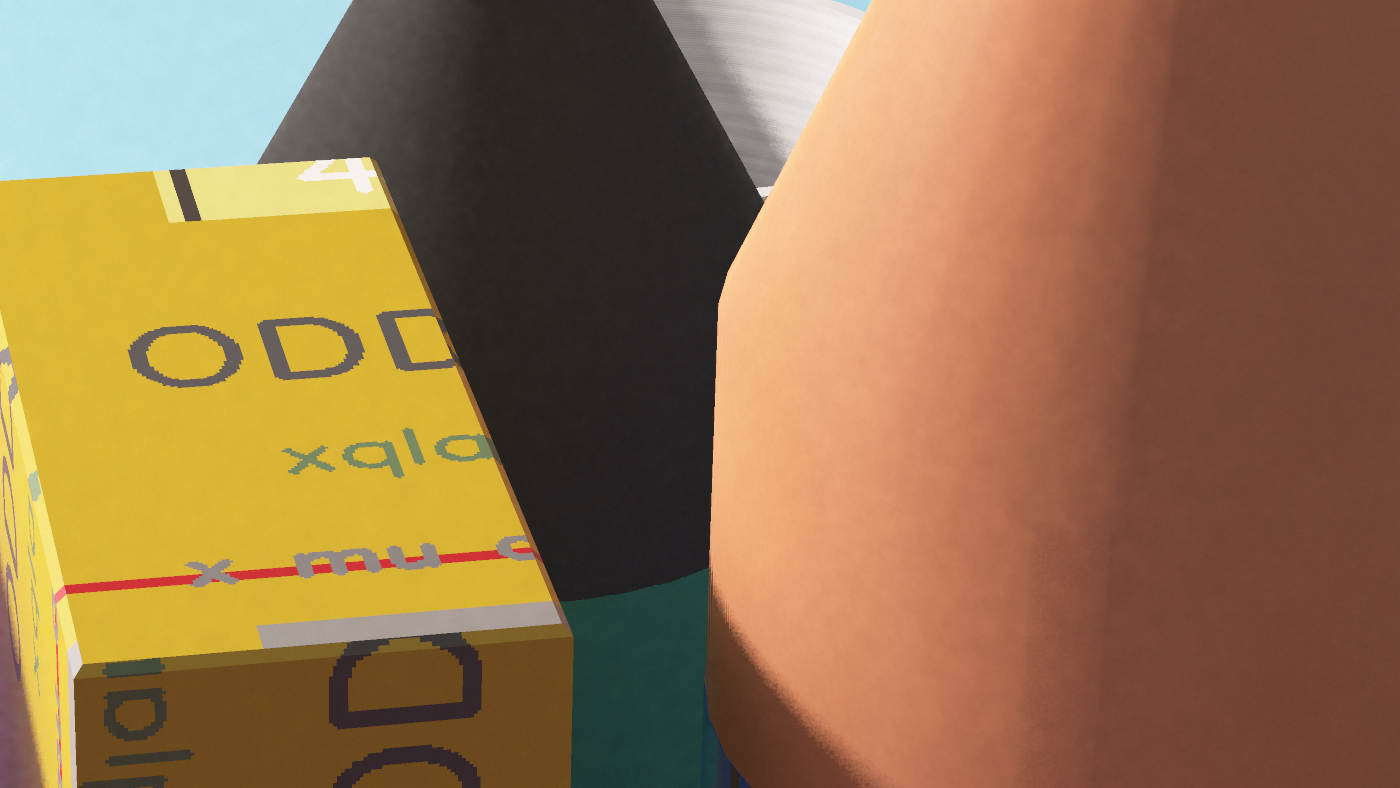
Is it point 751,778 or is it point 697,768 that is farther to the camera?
point 697,768

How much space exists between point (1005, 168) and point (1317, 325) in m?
0.03

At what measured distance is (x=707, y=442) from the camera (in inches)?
20.09

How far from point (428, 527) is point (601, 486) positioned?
0.11 metres

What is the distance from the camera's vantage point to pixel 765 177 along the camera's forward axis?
2.477 ft

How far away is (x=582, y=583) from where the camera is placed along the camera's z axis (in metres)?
0.51

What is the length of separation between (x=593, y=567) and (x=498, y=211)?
1.52 inches

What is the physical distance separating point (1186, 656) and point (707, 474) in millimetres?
136

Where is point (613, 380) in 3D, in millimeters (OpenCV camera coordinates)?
(-9, -1, 503)

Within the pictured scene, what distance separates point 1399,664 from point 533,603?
0.223 feet

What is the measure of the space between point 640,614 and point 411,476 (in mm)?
110

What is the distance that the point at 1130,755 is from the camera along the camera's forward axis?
38.6cm

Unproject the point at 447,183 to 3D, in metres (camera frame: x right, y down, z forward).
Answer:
(-0.026, -0.021, 0.501)

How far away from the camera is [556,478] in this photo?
0.50 metres

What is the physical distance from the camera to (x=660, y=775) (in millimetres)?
524

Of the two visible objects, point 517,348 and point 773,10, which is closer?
point 517,348

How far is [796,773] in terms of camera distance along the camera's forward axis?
0.41 m

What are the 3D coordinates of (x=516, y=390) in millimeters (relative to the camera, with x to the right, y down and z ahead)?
(-19, 0, 501)

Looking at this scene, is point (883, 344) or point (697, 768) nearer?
point (883, 344)

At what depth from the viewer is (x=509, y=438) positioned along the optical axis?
0.50 metres

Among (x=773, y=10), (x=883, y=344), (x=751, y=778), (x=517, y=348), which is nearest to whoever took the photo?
(x=883, y=344)

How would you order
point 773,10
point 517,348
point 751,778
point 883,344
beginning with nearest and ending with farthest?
point 883,344
point 751,778
point 517,348
point 773,10

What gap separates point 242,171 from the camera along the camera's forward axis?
46.1 centimetres
